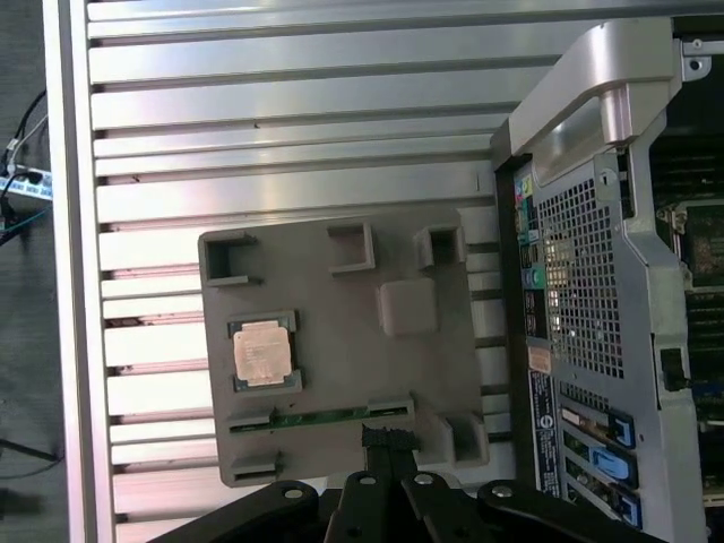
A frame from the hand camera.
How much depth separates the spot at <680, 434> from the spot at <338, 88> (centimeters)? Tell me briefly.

Depth difference is 17.6 centimeters.

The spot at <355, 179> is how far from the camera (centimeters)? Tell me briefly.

37.8 centimeters from the camera.

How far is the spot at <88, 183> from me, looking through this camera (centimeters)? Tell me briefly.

About 37.3 centimeters.

